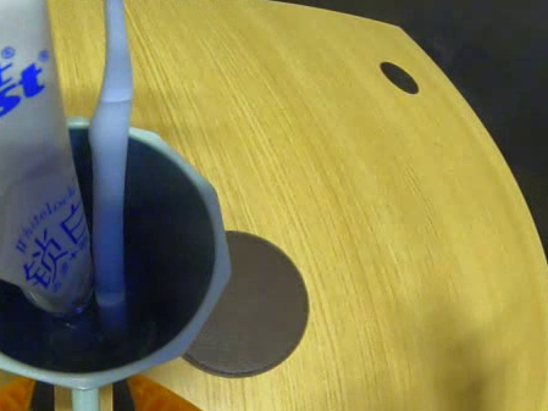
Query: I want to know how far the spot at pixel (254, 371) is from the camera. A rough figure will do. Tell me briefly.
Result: 9in or so.
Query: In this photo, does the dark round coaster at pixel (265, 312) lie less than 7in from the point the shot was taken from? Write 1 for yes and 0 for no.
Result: 0
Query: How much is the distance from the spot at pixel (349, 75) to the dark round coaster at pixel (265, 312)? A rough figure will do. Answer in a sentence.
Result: I get 14in.
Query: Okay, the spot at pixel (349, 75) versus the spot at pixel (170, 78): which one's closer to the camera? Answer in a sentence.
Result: The spot at pixel (170, 78) is nearer the lens.
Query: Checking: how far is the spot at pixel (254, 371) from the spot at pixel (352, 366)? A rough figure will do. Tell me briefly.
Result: About 3in apart.
